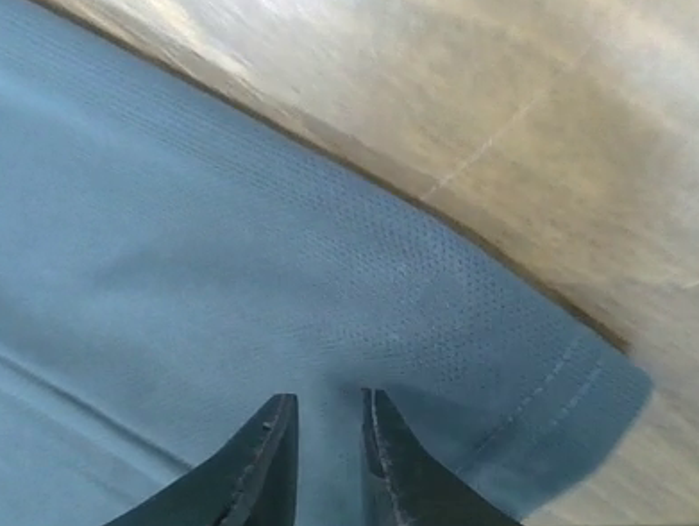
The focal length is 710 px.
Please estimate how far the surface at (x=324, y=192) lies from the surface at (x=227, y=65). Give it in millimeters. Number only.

33

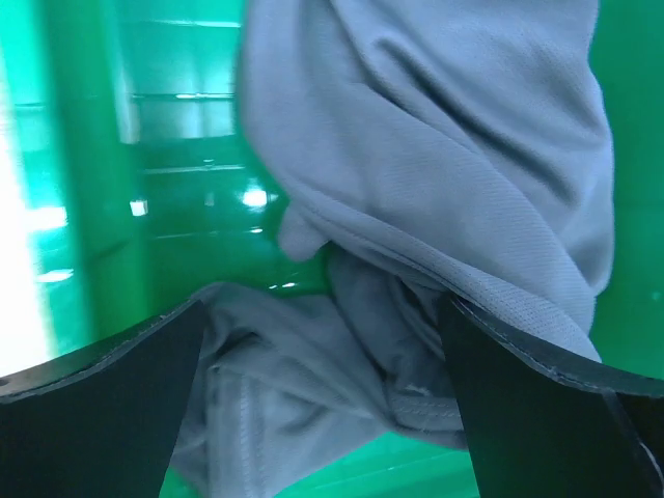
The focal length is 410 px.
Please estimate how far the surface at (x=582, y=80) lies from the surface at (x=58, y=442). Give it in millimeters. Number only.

193

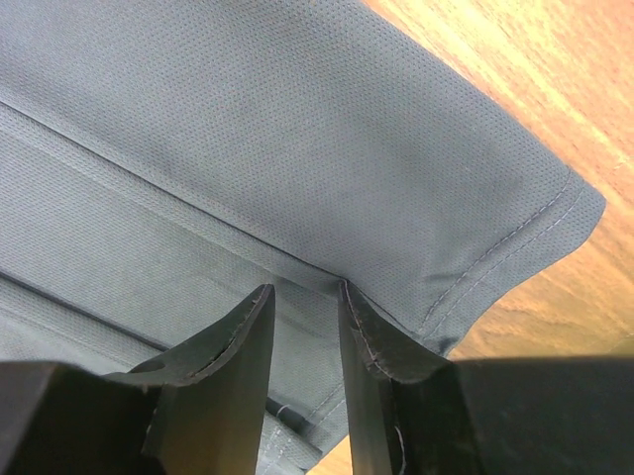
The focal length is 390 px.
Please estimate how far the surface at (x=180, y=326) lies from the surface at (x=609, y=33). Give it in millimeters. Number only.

191

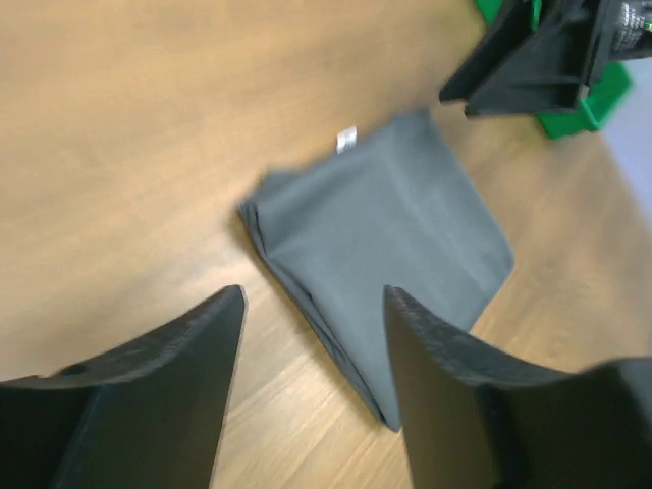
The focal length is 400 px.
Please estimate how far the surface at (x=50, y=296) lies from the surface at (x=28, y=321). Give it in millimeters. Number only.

16

